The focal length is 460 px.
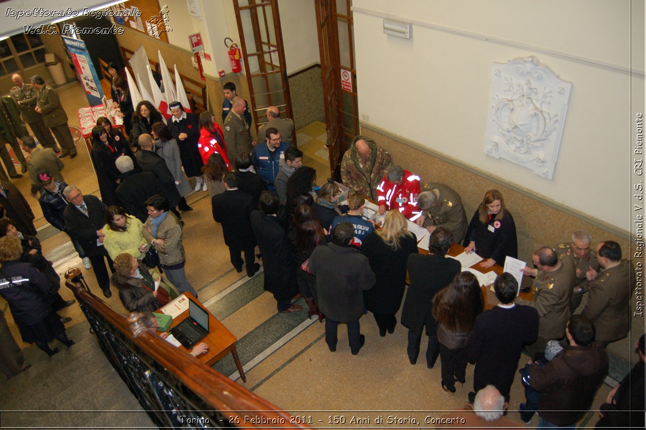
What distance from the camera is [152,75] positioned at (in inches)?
314

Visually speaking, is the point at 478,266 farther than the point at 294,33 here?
No

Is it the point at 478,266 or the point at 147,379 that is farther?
the point at 478,266

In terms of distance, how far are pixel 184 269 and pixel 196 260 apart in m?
0.25

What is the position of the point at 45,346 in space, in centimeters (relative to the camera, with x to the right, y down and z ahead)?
(-299, 142, 500)

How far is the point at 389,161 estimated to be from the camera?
19.4 ft

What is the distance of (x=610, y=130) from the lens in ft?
12.6

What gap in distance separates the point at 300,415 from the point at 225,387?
2.90 meters

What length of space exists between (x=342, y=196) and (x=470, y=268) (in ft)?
6.18

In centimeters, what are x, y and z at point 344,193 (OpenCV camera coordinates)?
(27, -27, 589)

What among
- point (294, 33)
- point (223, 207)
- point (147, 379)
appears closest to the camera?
point (147, 379)

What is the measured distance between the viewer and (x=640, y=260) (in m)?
3.99

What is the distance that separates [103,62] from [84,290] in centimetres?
914

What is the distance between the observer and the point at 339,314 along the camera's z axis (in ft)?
14.4

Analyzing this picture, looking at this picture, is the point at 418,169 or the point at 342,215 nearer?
the point at 342,215

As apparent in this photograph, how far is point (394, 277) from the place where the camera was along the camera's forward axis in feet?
14.3

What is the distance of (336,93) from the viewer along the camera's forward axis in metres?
6.97

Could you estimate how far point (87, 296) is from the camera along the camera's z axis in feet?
12.0

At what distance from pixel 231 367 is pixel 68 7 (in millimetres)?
3647

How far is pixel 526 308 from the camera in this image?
3574mm

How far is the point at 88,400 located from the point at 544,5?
4926mm

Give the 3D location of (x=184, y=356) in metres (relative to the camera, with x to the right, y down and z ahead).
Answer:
(-0.61, 0.63, 2.06)

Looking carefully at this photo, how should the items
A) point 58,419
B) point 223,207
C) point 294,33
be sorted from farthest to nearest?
point 294,33, point 223,207, point 58,419
